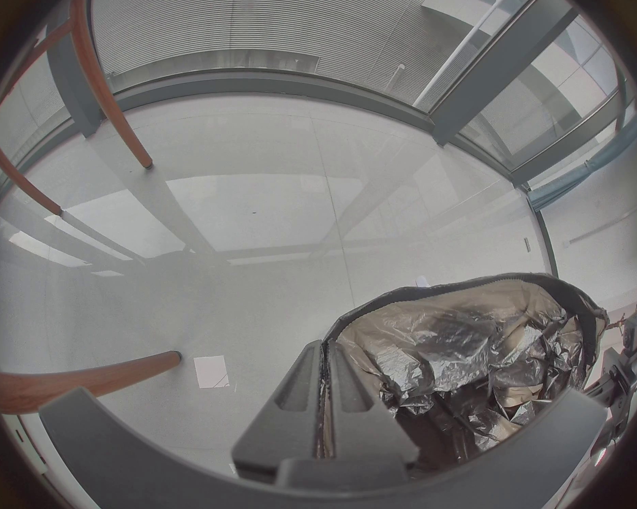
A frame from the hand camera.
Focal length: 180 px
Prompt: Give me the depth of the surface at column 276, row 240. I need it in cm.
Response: 33.7 cm

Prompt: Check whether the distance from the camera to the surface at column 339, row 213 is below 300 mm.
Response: No

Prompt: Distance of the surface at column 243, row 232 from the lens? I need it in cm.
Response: 32.3 cm

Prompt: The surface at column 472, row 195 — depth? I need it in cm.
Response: 64.0 cm

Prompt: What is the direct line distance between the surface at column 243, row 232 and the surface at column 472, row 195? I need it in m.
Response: 0.954 m

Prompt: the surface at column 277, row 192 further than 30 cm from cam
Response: Yes

